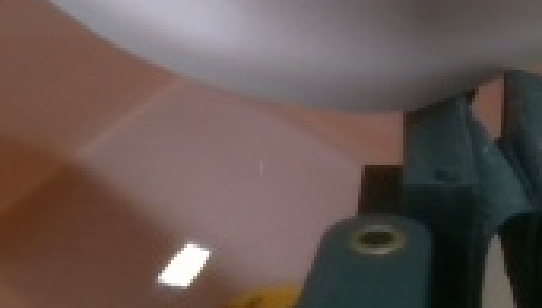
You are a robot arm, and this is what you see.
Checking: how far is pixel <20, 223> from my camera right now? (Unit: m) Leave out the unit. 0.333
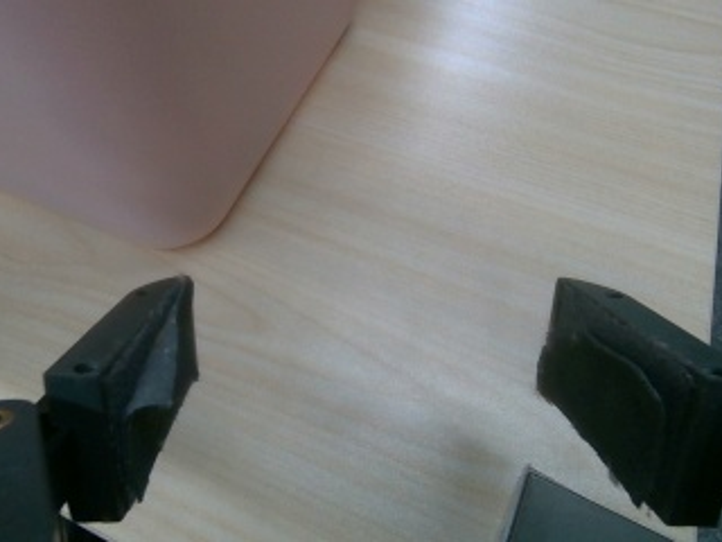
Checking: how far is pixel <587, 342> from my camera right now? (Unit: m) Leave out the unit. 0.089
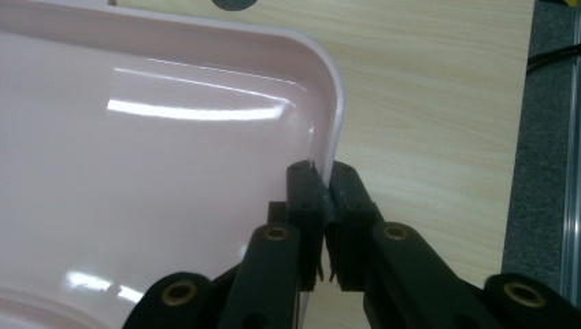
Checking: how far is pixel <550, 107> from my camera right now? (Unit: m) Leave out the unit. 0.777
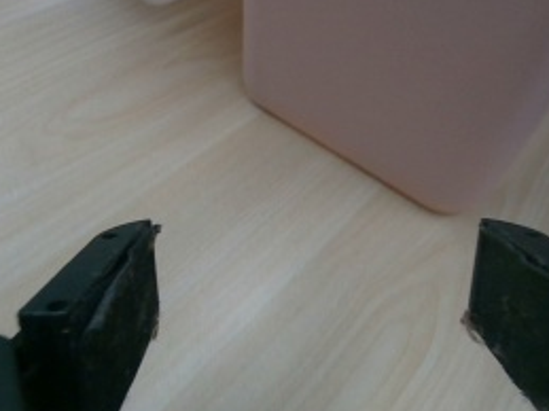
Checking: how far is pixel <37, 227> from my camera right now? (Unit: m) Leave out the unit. 0.202
